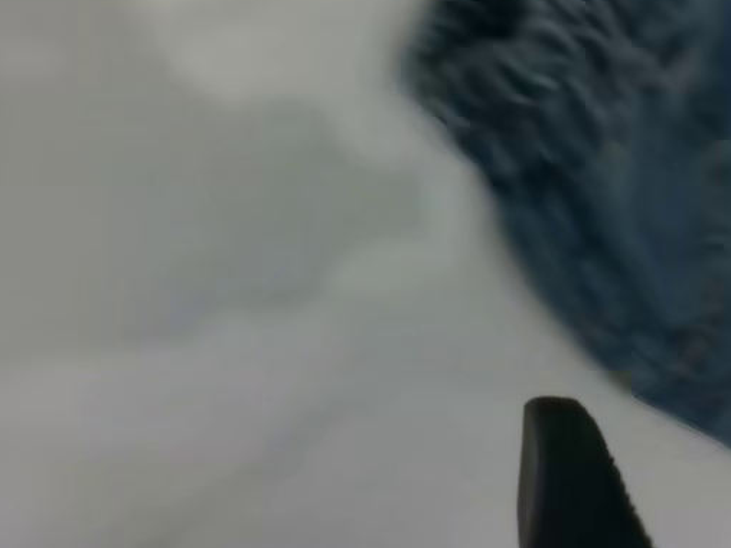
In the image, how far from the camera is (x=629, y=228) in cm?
26.2

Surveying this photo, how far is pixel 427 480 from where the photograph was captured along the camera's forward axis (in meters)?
0.277

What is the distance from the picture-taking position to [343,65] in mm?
229

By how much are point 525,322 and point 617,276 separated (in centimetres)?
3.1

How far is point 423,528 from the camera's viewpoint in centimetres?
28.2

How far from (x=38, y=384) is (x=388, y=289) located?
0.316 ft

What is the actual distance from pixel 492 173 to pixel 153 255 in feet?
0.312

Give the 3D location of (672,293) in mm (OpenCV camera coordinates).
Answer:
(95, 6, 275)

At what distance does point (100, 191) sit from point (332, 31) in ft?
0.232

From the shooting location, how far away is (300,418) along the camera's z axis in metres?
0.255

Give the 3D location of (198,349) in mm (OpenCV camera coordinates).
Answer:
(-45, 20, 238)

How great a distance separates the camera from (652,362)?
0.934 feet

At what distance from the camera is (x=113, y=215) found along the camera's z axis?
0.220 meters

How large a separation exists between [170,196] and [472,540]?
151 mm

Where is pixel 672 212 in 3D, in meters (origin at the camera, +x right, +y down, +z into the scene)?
(0.092, -0.018, 0.265)

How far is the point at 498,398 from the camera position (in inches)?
10.92

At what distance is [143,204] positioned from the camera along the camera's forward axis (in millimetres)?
222

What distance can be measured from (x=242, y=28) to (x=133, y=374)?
3.69 inches
